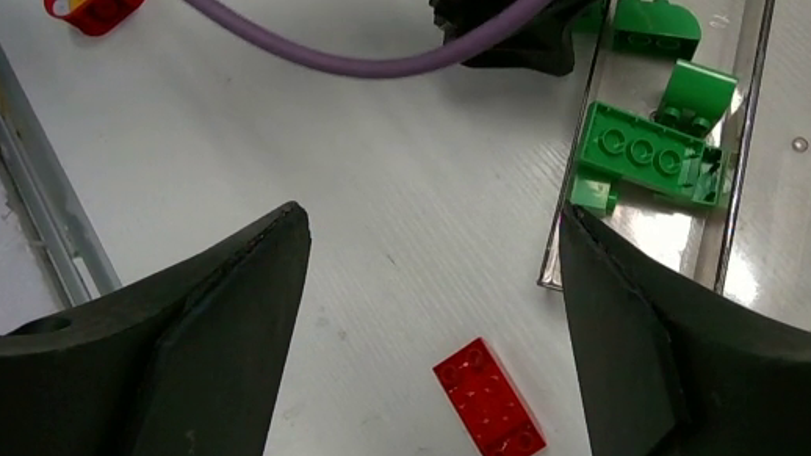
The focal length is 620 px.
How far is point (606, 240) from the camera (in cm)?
11.8
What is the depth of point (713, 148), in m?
0.323
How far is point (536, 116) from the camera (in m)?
0.373
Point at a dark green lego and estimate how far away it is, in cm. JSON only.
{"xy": [658, 27], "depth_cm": 33.7}
